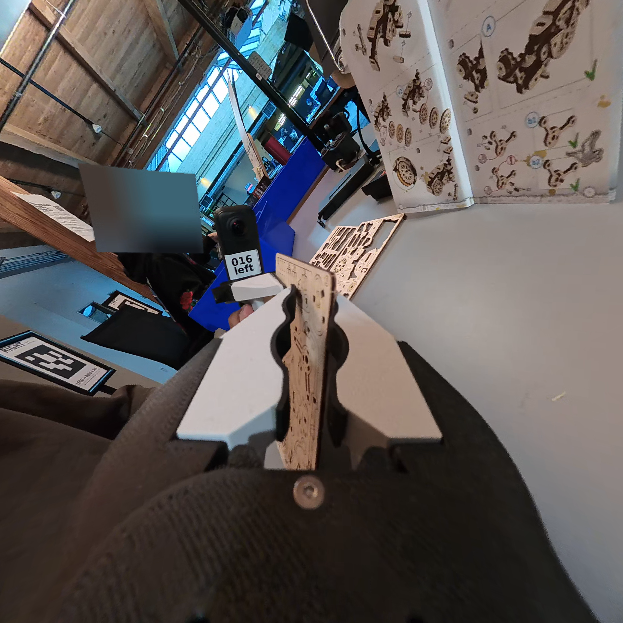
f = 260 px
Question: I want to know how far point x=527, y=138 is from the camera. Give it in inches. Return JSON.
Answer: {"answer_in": 6.0}

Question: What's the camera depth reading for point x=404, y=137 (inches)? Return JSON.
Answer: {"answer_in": 8.8}

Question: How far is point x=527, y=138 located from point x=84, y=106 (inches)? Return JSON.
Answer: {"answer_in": 233.3}

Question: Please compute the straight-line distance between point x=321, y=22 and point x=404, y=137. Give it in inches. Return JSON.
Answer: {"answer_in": 6.7}

